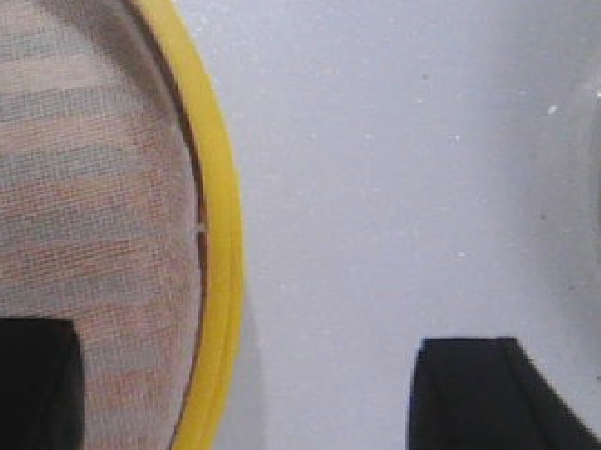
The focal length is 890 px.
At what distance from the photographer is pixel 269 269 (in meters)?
0.25

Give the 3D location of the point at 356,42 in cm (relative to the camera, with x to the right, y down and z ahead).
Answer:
(1.6, -5.3, 25.9)

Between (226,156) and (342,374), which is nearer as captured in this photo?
(226,156)

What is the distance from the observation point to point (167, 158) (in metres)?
0.22

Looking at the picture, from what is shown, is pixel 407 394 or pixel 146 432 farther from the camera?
pixel 407 394

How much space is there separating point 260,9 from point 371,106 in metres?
0.04

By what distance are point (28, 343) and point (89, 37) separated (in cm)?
13.6

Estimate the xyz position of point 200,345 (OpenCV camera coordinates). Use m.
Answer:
(-0.020, 0.025, 0.183)

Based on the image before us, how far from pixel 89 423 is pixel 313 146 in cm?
9.8

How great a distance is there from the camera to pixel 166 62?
0.622 ft

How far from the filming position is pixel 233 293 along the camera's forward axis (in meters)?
0.18

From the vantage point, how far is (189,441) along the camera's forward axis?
17.5 centimetres

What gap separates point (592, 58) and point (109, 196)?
147 mm

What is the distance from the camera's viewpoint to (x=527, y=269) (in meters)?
0.26

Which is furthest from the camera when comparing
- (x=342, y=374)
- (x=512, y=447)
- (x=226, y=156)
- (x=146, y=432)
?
(x=342, y=374)

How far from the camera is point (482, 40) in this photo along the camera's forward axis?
10.35 inches

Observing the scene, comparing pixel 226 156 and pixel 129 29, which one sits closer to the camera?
pixel 226 156

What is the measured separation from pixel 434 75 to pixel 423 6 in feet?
0.07

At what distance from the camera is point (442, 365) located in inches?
4.14

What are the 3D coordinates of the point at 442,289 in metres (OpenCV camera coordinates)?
(0.039, 0.018, 0.251)

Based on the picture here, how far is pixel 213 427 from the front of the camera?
183 mm

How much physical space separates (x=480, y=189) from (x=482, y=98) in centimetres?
2.7

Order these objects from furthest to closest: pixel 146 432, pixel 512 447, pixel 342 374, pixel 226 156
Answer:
pixel 342 374
pixel 146 432
pixel 226 156
pixel 512 447
